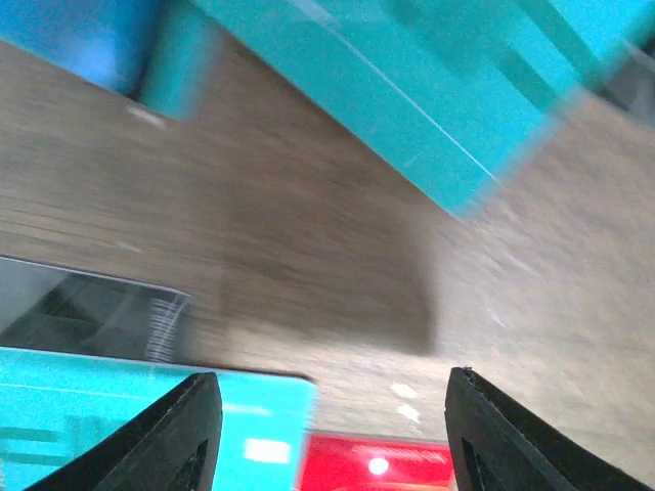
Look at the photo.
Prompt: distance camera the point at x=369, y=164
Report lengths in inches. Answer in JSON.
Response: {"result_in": 3.4}

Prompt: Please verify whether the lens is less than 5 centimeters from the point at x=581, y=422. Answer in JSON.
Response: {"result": false}

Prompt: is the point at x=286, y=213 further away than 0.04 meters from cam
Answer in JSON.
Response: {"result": true}

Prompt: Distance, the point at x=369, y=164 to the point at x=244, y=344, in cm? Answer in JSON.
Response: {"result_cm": 5.5}

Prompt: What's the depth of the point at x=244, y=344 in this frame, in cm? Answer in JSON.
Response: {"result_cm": 10.3}

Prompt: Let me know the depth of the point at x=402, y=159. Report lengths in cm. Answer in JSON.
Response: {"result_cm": 8.4}

